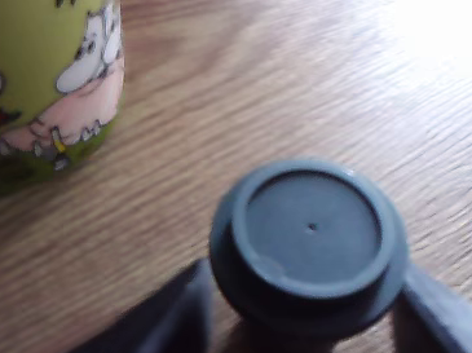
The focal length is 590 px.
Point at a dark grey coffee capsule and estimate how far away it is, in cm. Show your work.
Location: (309, 246)
Endpoints: (256, 171), (361, 330)
Size in the image = sqrt((361 - 256)^2 + (330 - 171)^2) = 191 px
Physical size: about 3.3 cm
Depth = focal length * physical size / size in the image = 590 * 3.3 / 191 = 10.2 cm
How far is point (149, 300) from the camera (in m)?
0.108
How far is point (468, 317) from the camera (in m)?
0.099
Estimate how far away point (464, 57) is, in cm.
19.7
